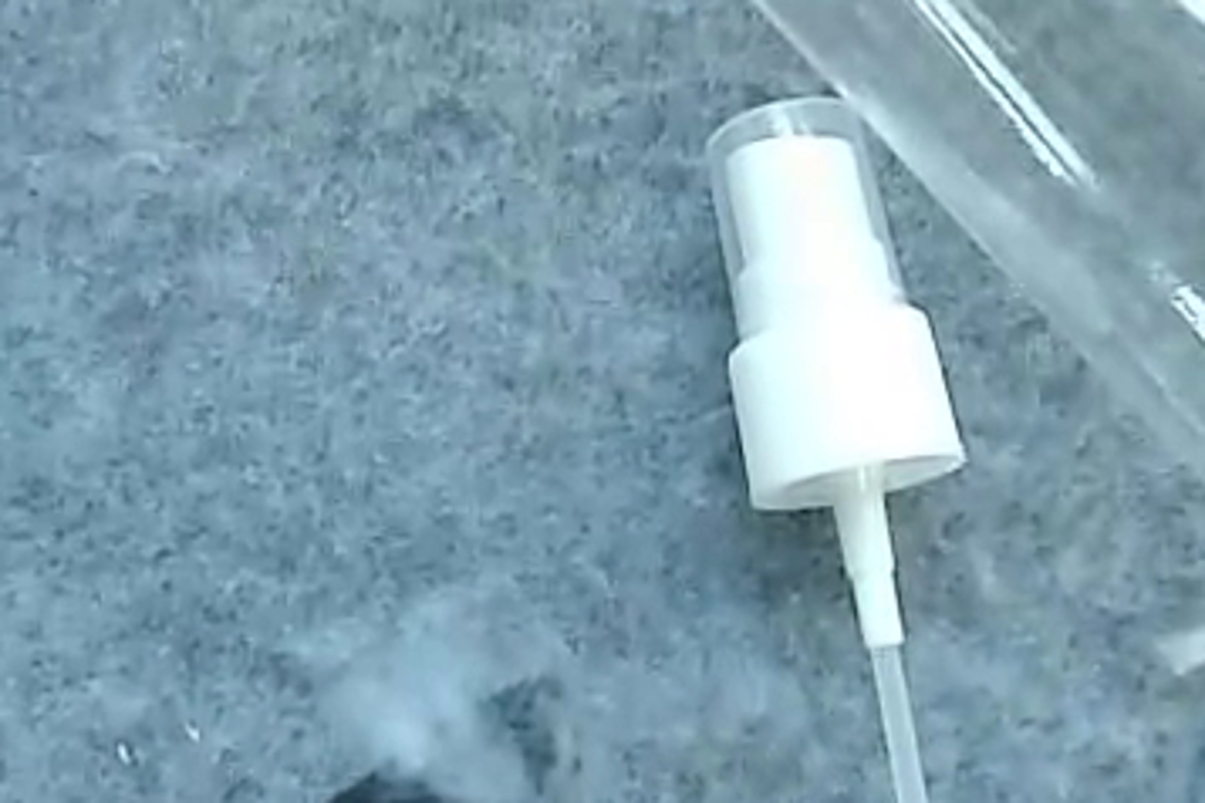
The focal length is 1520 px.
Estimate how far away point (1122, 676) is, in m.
0.167
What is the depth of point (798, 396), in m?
0.158
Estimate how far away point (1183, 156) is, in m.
0.174
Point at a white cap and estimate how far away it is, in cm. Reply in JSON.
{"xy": [845, 416], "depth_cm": 15.6}
